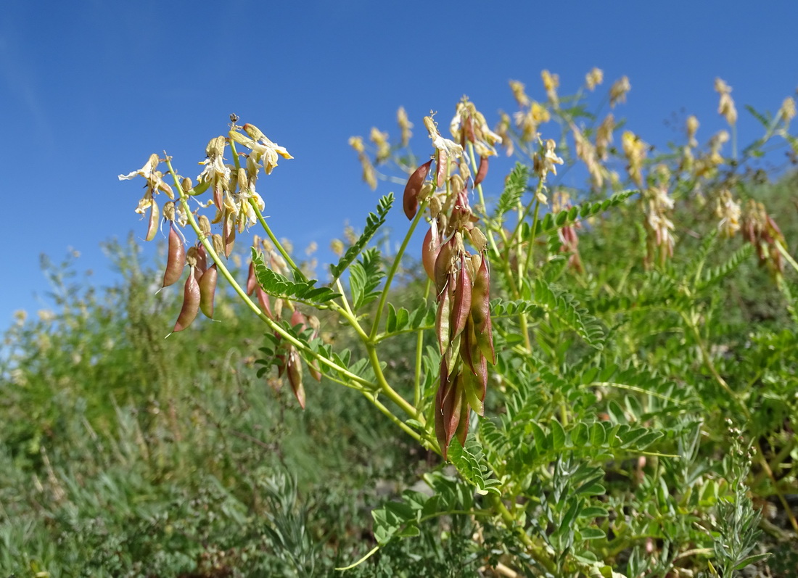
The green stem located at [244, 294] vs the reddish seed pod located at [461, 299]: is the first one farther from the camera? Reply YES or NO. YES
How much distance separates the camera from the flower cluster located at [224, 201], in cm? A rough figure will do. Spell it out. twenty-eight centimetres
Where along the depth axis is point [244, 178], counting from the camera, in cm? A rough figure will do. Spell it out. twenty-eight centimetres
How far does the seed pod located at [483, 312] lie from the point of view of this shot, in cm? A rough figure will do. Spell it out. twenty-three centimetres
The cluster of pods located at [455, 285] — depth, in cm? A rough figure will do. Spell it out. twenty-three centimetres
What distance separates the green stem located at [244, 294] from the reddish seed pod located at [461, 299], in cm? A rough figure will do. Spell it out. ten centimetres
